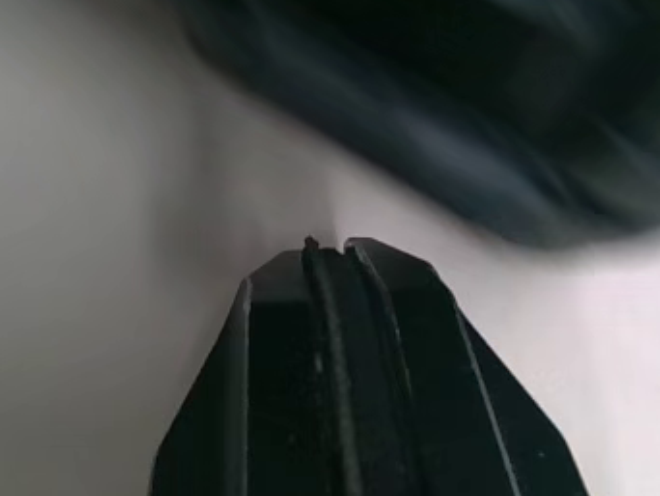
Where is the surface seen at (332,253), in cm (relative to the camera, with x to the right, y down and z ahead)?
(0.0, 0.1, 7.6)

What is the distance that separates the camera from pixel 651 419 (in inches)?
4.25

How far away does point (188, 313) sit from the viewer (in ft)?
0.295

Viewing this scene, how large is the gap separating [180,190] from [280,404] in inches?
1.47

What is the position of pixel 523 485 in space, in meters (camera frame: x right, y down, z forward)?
(0.015, 0.018, 0.061)

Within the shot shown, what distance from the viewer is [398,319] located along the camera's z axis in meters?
0.070

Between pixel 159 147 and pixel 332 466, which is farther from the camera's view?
pixel 159 147

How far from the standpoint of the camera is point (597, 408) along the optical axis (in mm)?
105

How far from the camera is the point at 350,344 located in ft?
0.223

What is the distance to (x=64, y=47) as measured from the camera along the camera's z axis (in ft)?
0.298

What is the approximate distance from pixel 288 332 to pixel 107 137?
0.039 meters

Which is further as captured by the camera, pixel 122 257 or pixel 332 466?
pixel 122 257

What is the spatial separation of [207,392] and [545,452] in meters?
0.028

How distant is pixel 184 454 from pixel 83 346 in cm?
3.2

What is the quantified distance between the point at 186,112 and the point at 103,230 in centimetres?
1.7

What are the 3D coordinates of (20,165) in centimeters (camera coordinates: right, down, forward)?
(-3.8, -1.0, 8.9)

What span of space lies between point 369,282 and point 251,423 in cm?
1.9

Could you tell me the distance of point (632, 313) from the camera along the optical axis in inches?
4.28

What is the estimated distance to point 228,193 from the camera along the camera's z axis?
91mm

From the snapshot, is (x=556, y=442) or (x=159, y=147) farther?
(x=159, y=147)

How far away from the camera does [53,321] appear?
0.087 meters
